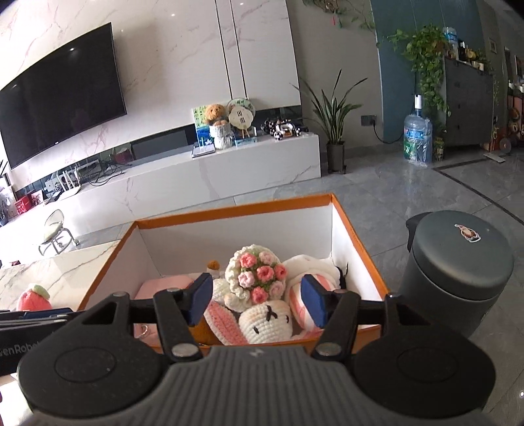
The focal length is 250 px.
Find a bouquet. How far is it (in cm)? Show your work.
Location: (255, 274)
Opposite edges: (225, 277), (285, 280)
Size in pixels = √((285 − 225)² + (280 − 277)²) = 60 px
Physical size ≈ 6.1 cm
Depth = focal length × physical size / size in pixels = 250 × 6.1 / 60 = 25.4 cm
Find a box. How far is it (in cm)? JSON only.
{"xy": [313, 225], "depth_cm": 33.8}
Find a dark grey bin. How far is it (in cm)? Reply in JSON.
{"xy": [457, 272], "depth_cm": 29.6}
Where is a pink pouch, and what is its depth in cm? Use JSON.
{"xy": [148, 333], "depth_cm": 22.8}
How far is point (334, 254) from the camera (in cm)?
34.0
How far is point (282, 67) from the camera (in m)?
1.46
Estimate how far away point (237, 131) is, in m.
1.52
